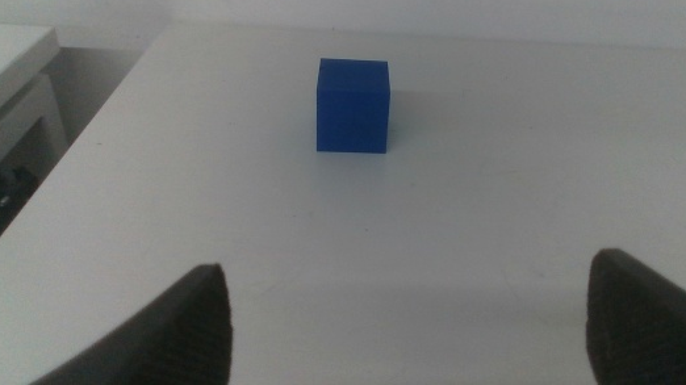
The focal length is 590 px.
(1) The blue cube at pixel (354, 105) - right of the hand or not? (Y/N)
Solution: N
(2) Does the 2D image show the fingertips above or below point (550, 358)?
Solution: The fingertips appear above point (550, 358) in the 2D image.
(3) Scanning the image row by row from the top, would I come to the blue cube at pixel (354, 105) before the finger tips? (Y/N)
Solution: Y.
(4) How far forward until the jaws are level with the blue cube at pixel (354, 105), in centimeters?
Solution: Still 29.7 centimeters.
